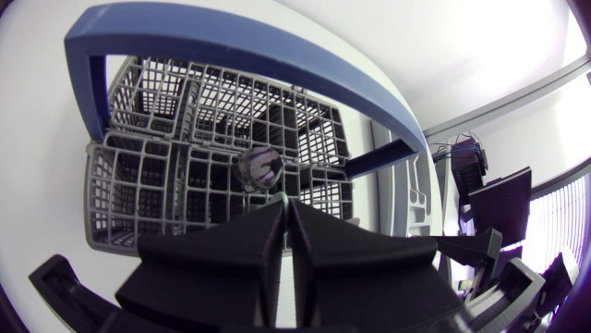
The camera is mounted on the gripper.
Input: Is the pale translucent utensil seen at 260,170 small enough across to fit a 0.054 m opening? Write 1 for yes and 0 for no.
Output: 1
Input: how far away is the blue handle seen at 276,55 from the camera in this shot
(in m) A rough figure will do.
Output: Close to 0.05 m.
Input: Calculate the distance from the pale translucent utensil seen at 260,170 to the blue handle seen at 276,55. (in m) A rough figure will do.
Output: 0.08 m or so.
